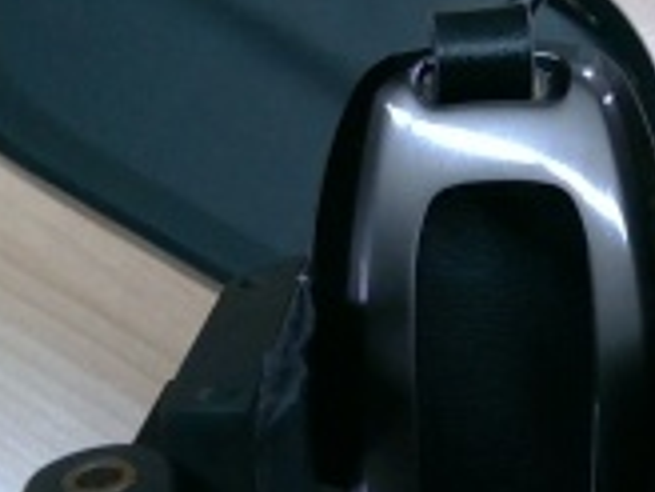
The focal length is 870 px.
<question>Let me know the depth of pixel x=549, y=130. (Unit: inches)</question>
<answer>From the viewpoint of this photo, pixel x=549, y=130 is 3.4 inches away.</answer>
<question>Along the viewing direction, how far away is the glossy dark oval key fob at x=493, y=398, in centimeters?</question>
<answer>Seen from the camera, the glossy dark oval key fob at x=493, y=398 lies at a depth of 8.8 centimeters.</answer>
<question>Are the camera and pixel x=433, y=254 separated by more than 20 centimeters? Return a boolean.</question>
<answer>False</answer>
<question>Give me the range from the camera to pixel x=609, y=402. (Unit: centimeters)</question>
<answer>The depth of pixel x=609, y=402 is 8.6 centimeters.</answer>
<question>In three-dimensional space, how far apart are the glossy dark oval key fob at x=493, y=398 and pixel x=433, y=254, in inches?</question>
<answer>The glossy dark oval key fob at x=493, y=398 and pixel x=433, y=254 are 0.6 inches apart.</answer>
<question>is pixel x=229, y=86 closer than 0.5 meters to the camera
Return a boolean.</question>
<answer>True</answer>
